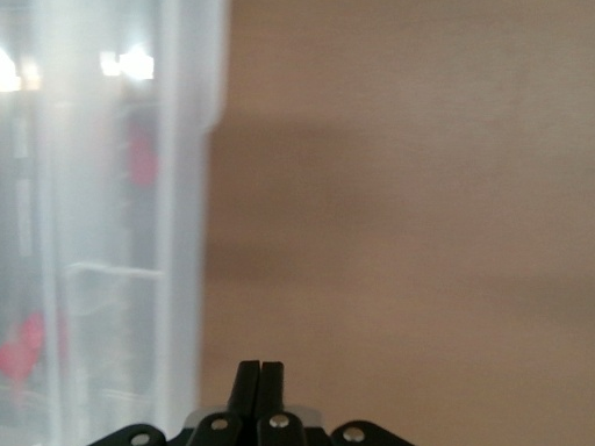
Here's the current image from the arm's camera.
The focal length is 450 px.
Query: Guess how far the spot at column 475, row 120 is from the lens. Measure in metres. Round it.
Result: 0.30 metres or so.
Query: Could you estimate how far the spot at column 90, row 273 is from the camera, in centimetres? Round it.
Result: Looks like 31 centimetres.
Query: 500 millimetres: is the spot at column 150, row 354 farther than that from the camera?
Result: No.
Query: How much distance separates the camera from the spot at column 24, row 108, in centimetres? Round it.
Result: The spot at column 24, row 108 sits about 30 centimetres away.
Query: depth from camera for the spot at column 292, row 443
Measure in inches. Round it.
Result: Depth: 4 inches.
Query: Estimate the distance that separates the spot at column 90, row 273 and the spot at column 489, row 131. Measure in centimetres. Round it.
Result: About 29 centimetres apart.
